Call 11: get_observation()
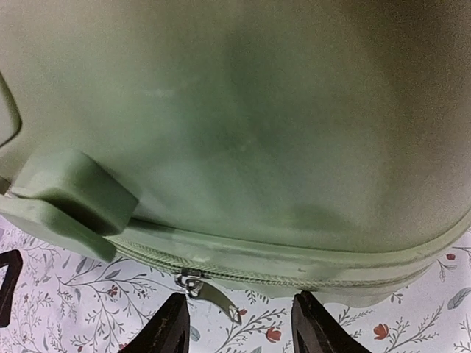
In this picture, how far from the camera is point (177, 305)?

In camera coordinates, point (177, 305) has a depth of 0.081 m.

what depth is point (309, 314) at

The camera sees point (309, 314) at a depth of 0.073 m.

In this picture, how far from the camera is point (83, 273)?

Looking through the camera, point (83, 273) is about 0.279 m away.

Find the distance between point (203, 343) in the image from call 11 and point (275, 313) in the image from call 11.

The segment joining point (203, 343) in the image from call 11 and point (275, 313) in the image from call 11 has a length of 0.068 m.

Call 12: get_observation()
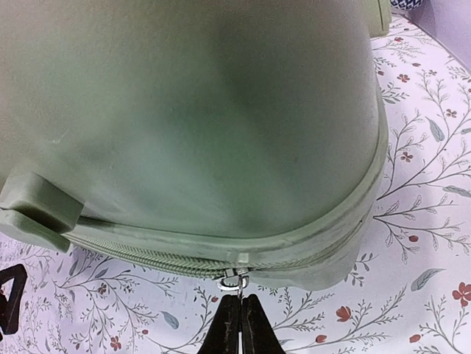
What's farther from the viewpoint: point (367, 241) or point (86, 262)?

Of point (367, 241) and point (86, 262), the one farther from the camera is point (86, 262).

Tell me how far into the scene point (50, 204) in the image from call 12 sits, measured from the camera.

From where the picture was taken, point (50, 204) in the image from call 12 is about 0.066 m away.

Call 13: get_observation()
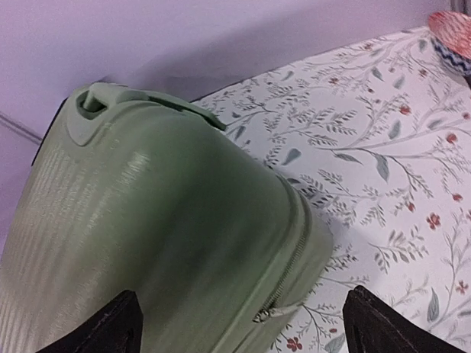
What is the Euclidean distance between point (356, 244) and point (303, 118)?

In the real scene, point (356, 244) and point (303, 118) are separated by 0.201 m, point to point.

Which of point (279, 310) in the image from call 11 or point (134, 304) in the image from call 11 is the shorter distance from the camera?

Checking point (279, 310) in the image from call 11 against point (134, 304) in the image from call 11, the one with less depth is point (279, 310) in the image from call 11.

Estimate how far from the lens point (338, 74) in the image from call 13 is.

The camera sees point (338, 74) in the image from call 13 at a depth of 0.370 m.

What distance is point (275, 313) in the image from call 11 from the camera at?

The depth of point (275, 313) in the image from call 11 is 0.174 m.

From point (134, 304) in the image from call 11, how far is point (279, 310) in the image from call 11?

Point (279, 310) in the image from call 11 lies at a distance from point (134, 304) in the image from call 11 of about 0.152 m.

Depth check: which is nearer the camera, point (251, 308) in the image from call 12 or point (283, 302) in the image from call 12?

Comparing how far point (251, 308) in the image from call 12 and point (283, 302) in the image from call 12 are from the camera, the nearer is point (251, 308) in the image from call 12.

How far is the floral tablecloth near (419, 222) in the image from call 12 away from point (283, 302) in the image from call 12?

The actual distance between the floral tablecloth near (419, 222) in the image from call 12 and point (283, 302) in the image from call 12 is close to 0.128 m.

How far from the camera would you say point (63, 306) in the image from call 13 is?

Point (63, 306) in the image from call 13 has a depth from the camera of 0.126 m.

